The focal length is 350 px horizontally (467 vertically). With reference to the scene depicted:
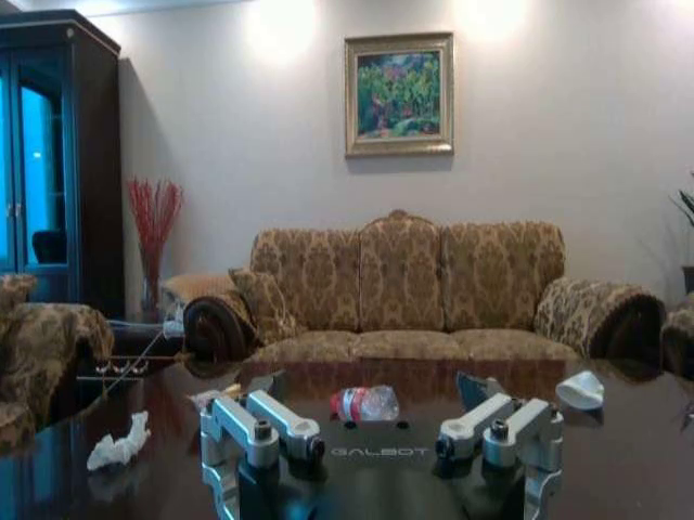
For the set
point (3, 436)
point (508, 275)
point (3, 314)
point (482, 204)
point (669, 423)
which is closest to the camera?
point (669, 423)

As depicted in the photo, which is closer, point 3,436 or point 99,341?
point 3,436

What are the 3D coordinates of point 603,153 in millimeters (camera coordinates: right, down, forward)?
(1738, -577, 2413)

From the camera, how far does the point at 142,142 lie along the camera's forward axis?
108.32 inches

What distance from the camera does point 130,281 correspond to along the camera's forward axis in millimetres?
2783

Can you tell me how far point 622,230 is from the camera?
2.402 meters

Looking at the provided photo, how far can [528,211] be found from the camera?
8.082ft

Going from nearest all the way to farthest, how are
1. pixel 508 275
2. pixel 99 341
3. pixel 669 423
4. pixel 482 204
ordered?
pixel 669 423 → pixel 99 341 → pixel 508 275 → pixel 482 204

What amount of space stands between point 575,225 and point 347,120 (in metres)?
1.693

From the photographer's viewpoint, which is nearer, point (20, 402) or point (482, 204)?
point (20, 402)

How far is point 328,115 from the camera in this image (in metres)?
2.610

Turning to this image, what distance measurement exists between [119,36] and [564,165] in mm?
3440

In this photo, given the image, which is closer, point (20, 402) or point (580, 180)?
point (20, 402)

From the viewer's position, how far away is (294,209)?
2635mm

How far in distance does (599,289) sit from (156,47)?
126.44 inches

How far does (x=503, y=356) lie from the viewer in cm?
159.6

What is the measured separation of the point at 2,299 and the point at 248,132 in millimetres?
1717

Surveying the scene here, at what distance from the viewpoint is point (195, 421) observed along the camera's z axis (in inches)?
31.05

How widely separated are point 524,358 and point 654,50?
6.837 ft

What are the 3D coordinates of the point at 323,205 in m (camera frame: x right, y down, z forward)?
(-0.203, -0.332, 2.613)

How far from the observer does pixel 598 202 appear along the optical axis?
2.417 metres

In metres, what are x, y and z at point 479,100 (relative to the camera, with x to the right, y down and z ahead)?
(0.914, -0.878, 2.496)

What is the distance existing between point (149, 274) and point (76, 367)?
1336 millimetres
